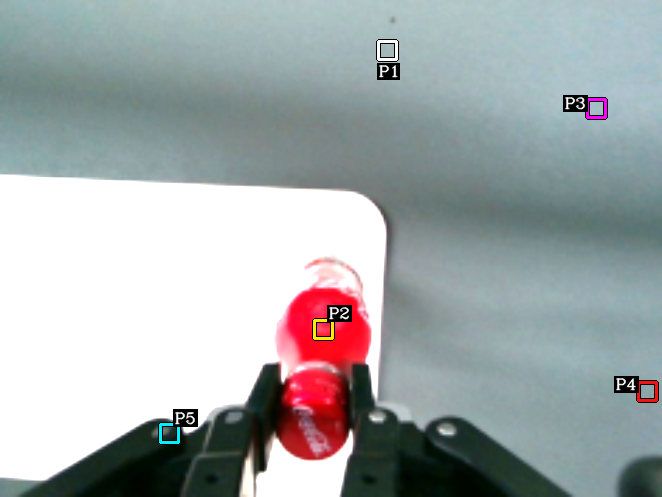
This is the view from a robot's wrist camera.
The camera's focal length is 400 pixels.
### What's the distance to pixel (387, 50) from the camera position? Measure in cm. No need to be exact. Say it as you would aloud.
Thirty-three centimetres

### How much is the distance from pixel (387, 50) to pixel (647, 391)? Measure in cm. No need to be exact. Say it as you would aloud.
Thirty-six centimetres

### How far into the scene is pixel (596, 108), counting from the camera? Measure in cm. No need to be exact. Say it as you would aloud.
Thirty-two centimetres

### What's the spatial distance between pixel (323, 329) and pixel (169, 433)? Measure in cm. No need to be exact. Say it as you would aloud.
Eight centimetres

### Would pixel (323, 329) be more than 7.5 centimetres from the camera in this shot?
Yes

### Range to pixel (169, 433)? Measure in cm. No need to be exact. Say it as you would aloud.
Ten centimetres

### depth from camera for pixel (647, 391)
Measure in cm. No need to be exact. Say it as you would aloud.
Thirty-three centimetres

